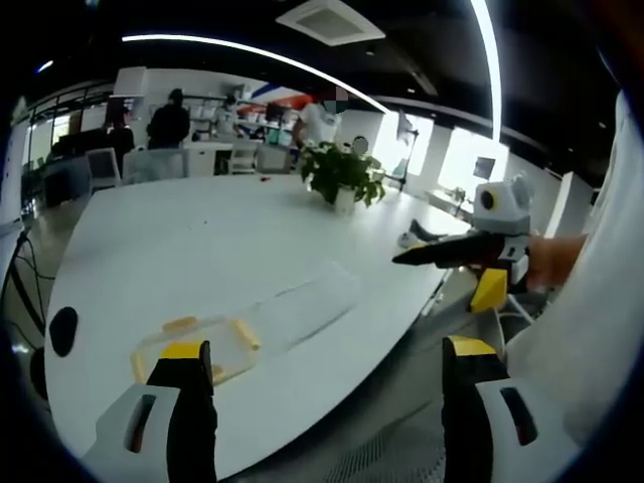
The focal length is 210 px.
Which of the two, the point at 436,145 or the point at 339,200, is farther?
the point at 436,145

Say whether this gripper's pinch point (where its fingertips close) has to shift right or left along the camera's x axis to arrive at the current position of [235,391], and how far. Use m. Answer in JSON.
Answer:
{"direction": "left", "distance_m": 0.117}

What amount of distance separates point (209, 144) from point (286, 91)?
3503 millimetres

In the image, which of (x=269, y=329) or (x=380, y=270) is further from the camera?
(x=380, y=270)

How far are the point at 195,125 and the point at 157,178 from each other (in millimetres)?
4070

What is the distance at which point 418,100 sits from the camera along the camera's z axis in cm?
418.6

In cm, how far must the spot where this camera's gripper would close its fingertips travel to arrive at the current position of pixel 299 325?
24.7

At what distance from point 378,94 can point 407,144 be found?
4001 millimetres

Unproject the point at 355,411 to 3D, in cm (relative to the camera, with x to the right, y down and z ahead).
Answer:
(3.9, 23.4, 22.7)

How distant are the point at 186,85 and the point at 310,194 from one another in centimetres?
494.8

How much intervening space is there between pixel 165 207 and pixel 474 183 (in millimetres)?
5769

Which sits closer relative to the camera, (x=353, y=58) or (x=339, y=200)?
(x=339, y=200)

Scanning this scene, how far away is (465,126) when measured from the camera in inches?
161.12

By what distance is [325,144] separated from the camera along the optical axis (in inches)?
36.25

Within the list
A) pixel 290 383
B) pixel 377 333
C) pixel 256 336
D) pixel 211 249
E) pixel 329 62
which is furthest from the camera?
pixel 329 62

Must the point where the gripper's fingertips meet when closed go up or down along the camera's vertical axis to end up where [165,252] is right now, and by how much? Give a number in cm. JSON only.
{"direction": "up", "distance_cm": 2.7}

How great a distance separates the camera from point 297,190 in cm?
113.0

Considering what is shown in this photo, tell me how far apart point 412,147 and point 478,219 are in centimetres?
232.8

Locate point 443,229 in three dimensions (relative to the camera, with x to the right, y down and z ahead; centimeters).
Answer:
(71.3, -7.6, 118.1)

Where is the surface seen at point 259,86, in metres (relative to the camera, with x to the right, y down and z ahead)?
(-1.786, -4.079, 4.279)

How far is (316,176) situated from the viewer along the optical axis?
0.922 m

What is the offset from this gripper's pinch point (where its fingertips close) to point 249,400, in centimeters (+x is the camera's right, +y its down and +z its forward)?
(-9.8, 15.3, 8.0)

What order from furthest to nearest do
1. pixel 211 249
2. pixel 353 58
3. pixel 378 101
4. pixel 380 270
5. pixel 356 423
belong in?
1. pixel 378 101
2. pixel 353 58
3. pixel 380 270
4. pixel 211 249
5. pixel 356 423

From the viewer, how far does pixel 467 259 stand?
0.236 m

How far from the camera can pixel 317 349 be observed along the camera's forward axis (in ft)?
1.021

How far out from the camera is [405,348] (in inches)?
13.76

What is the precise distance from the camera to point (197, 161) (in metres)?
2.366
